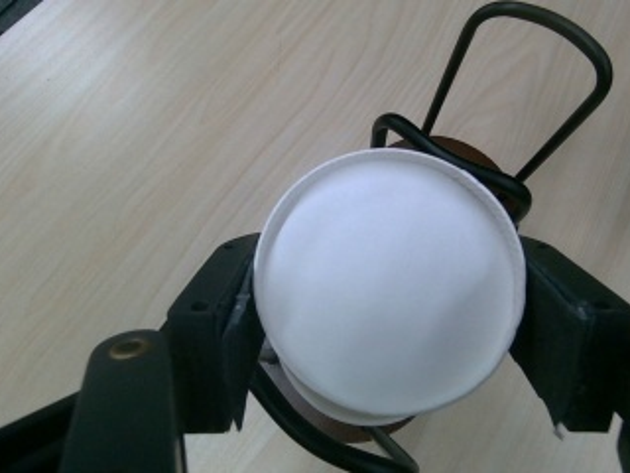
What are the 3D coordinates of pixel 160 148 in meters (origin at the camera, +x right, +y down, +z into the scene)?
(-0.107, -0.061, 0.305)

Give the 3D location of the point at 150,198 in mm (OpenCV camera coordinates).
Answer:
(-109, -26, 292)

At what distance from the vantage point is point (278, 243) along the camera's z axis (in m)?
0.09

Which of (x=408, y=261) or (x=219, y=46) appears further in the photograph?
(x=219, y=46)

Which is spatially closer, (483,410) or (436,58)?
(483,410)

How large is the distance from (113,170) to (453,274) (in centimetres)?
27.8

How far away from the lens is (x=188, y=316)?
2.78 inches

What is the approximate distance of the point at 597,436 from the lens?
233 mm

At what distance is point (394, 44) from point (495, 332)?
30.7 cm

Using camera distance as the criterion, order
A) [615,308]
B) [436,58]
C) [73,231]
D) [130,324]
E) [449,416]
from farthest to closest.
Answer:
[436,58] → [73,231] → [130,324] → [449,416] → [615,308]

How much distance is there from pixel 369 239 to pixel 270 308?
0.077ft

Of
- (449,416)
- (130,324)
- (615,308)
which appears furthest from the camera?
(130,324)

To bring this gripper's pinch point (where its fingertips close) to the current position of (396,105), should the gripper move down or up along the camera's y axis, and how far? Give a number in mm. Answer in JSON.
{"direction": "up", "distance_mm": 105}

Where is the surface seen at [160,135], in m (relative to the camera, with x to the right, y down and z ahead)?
(-0.109, -0.072, 0.308)

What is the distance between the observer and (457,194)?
0.277 feet

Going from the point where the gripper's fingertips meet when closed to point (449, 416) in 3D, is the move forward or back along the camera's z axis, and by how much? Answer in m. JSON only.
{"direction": "forward", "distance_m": 0.127}

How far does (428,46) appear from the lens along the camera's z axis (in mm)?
332

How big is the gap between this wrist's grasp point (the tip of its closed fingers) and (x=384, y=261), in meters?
0.03

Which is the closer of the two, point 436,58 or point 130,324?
point 130,324

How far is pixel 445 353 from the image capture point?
78 mm

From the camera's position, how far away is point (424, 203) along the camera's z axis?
0.277 feet

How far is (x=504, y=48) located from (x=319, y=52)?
14.8 centimetres

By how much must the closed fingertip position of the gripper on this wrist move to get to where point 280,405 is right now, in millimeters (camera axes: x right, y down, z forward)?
(-26, 41, 10)

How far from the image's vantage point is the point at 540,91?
1.034ft

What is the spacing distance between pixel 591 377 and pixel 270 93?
0.29 meters

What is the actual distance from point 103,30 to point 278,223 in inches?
13.34

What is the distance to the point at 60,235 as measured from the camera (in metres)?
0.28
